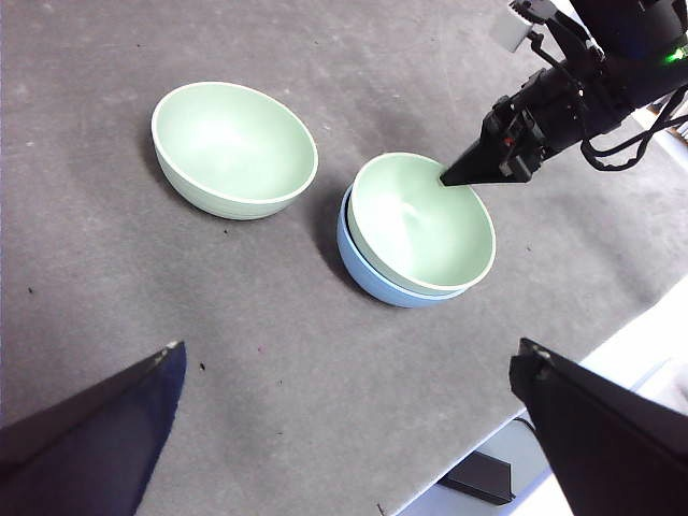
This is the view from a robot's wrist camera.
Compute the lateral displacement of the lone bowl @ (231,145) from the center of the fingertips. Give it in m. 0.113 metres to the left
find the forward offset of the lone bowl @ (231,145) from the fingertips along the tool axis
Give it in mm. 355 millimetres
